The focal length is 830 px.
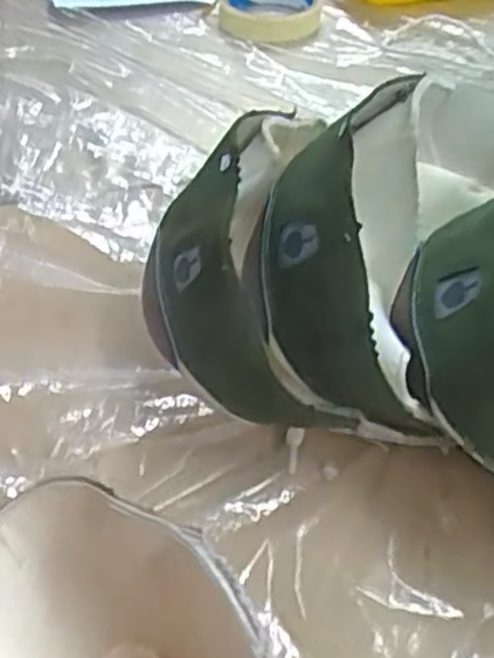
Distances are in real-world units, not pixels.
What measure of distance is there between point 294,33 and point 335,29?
4.1cm

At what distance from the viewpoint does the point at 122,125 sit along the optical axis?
0.57 meters

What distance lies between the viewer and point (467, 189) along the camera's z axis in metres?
0.39

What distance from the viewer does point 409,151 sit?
35.6cm

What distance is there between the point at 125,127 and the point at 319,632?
0.37m

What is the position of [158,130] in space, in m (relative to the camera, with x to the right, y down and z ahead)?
(-0.062, -0.138, 0.569)

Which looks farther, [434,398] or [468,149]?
[468,149]

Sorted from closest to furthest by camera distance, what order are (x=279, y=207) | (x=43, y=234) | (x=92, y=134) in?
1. (x=279, y=207)
2. (x=43, y=234)
3. (x=92, y=134)

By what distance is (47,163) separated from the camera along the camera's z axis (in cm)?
54.1

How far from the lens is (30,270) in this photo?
46.6 centimetres

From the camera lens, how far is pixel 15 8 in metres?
0.70

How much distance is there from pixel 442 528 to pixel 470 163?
0.541 ft

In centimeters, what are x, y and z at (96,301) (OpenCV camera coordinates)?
(-8.0, -1.5, 44.0)

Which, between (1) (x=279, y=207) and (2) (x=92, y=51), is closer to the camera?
(1) (x=279, y=207)

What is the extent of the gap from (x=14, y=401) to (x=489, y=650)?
221mm

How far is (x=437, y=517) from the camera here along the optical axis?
1.180 ft

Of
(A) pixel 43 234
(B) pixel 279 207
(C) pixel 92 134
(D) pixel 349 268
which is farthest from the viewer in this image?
(C) pixel 92 134

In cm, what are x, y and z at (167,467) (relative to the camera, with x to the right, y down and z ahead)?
(-3.6, 6.1, 37.5)

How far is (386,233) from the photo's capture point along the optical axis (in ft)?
1.24

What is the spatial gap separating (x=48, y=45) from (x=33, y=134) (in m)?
0.14

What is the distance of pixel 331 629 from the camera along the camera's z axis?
323 mm

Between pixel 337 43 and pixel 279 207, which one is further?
pixel 337 43

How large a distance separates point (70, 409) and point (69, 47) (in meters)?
0.38
